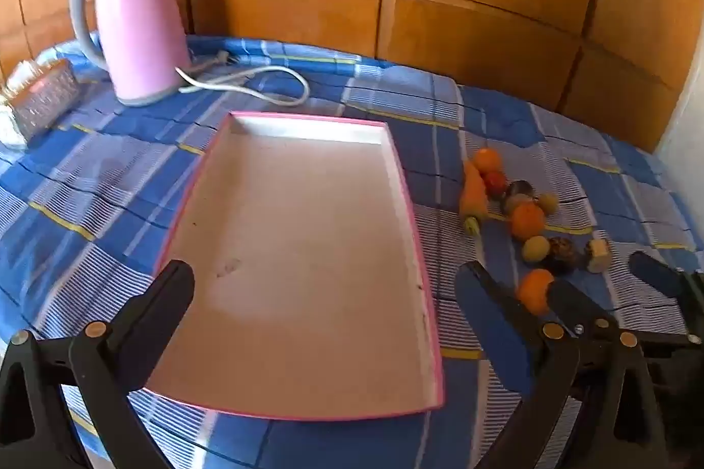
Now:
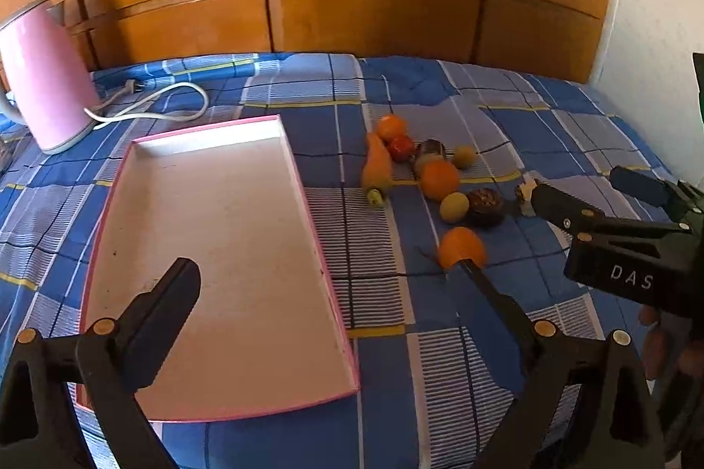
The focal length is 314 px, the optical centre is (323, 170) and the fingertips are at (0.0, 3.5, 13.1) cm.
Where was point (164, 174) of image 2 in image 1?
[259, 154]
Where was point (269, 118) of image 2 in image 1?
[375, 124]
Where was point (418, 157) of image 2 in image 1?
[510, 194]
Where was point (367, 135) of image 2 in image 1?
[463, 163]
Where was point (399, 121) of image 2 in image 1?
[495, 156]
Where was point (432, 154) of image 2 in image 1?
[523, 195]
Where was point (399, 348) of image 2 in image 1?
[472, 372]
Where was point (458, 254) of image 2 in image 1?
[538, 295]
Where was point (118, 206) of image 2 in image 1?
[207, 175]
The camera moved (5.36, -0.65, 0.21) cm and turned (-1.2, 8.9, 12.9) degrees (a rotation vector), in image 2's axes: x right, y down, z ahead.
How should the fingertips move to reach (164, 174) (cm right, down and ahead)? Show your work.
In image 1: (259, 154)
Lens distortion: too large to triangulate
Depth ≈ 32.1 cm
Right of the camera ≈ -17.8 cm
Down from the camera ≈ 0.5 cm
From the fingertips = (right, down, depth) - fingertips = (-17.8, 0.5, 32.1) - (0.0, 3.5, 13.1) = (-17.8, -3.0, 19.0) cm
Is that point where the fingertips would close? no
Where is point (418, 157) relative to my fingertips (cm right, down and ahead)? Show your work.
In image 1: (510, 194)
Lens distortion: too large to triangulate
Depth ≈ 31.4 cm
Right of the camera ≈ 9.9 cm
Down from the camera ≈ -1.3 cm
From the fingertips = (right, down, depth) - fingertips = (9.9, -1.3, 31.4) - (0.0, 3.5, 13.1) = (9.9, -4.8, 18.3) cm
Is that point where the fingertips would close? no
